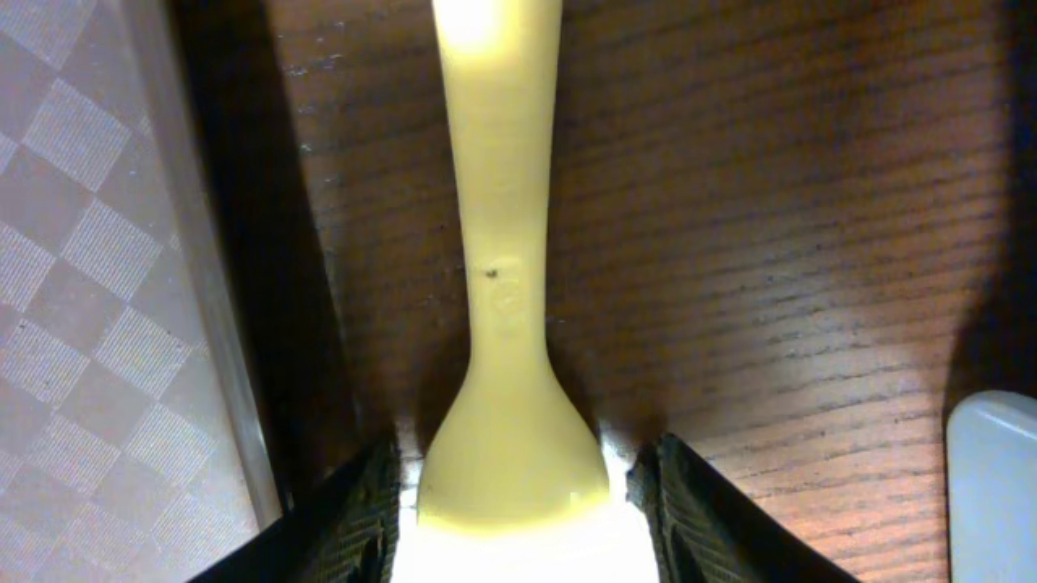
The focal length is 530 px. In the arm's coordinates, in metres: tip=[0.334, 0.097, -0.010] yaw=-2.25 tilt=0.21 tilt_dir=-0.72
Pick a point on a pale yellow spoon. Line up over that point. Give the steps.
Pale yellow spoon: at (512, 472)
Spot straight below the gripper: (512, 482)
Offset right in the image ≈ 0.000 m
Offset up in the image ≈ 0.006 m
Image right, in the arm's axes = (cos(yaw), sin(yaw)) = (cos(-2.25), sin(-2.25)) = (-0.628, -0.778)
Image up, in the arm's axes = (-sin(yaw), cos(yaw)) = (0.778, -0.628)
Move = offset right × image right + offset up × image up = 0.000 × (-0.628, -0.778) + 0.006 × (0.778, -0.628) = (0.005, -0.004) m
Goal = tip + move = (0.334, 0.097) + (0.005, -0.004) = (0.339, 0.093) m
Length of the move = √(0.005² + (-0.004)²) = 0.006 m
Lined up already (within 0.02 m)? 0.006 < 0.02, so yes
